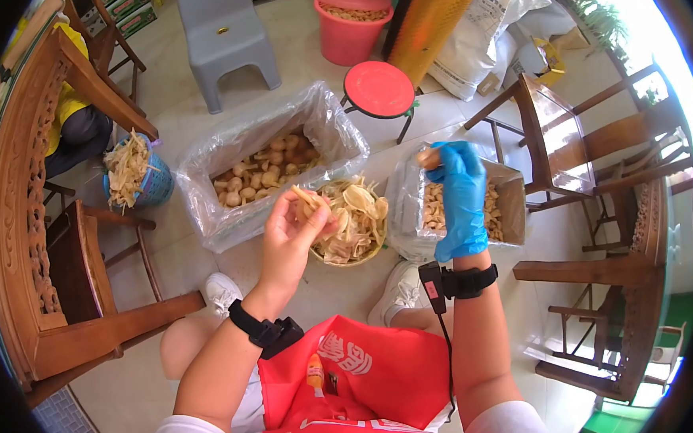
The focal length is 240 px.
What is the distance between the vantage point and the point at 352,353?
466 millimetres

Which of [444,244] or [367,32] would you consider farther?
[367,32]

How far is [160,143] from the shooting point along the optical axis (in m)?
0.591

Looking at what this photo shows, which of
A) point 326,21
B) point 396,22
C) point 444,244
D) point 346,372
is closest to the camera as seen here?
point 444,244

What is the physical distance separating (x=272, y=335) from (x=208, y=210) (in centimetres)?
38.3

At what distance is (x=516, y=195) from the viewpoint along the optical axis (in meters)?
0.628

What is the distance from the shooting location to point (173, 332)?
27.6cm

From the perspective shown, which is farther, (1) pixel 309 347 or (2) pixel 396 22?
(2) pixel 396 22

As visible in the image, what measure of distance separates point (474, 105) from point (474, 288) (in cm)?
102.5

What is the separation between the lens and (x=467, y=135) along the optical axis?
1.004 meters

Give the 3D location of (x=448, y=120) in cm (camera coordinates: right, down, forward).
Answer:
(44.3, -41.0, 92.5)

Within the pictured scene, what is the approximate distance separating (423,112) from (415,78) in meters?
0.179

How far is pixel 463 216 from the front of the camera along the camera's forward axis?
25.5 centimetres

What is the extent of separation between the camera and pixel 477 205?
25.9 cm

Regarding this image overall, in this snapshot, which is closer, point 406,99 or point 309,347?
point 309,347

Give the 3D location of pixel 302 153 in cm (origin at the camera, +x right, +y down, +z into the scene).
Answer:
(-14.5, -20.8, 78.3)

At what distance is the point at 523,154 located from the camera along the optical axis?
88.1 cm

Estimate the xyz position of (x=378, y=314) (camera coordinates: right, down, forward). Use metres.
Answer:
(0.102, 0.309, 0.720)

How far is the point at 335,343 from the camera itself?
500 mm

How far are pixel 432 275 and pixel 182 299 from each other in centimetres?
69.3

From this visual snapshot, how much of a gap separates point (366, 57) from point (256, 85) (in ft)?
1.569

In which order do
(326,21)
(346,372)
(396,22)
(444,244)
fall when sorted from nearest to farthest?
(444,244) → (346,372) → (326,21) → (396,22)

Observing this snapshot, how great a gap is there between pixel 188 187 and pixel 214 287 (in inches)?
13.67
